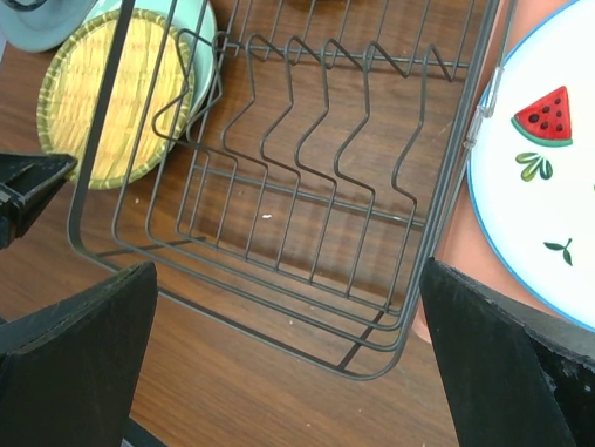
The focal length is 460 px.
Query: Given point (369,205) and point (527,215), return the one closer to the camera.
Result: Point (527,215).
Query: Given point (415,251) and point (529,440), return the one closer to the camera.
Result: Point (529,440).
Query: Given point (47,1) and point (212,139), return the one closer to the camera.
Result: Point (212,139).
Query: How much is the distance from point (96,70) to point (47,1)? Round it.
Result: 0.16 m.
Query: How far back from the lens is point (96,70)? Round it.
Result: 0.46 m.
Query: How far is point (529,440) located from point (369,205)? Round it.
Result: 0.27 m.
